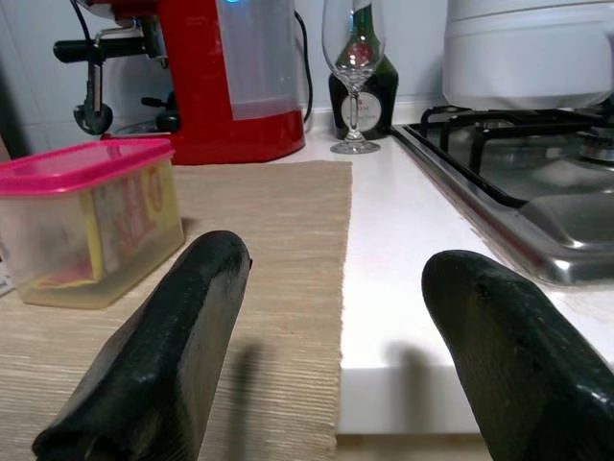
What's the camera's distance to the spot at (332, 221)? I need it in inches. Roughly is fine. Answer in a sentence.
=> The z-distance from the camera to the spot at (332, 221) is 11 in.
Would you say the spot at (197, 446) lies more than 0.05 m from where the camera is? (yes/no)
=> Yes
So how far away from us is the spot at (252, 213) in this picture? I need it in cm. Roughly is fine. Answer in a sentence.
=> Looking through the camera, the spot at (252, 213) is about 30 cm away.
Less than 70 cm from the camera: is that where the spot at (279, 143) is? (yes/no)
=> Yes
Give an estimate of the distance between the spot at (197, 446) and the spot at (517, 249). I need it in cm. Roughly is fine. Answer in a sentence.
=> The distance of the spot at (197, 446) from the spot at (517, 249) is about 19 cm.
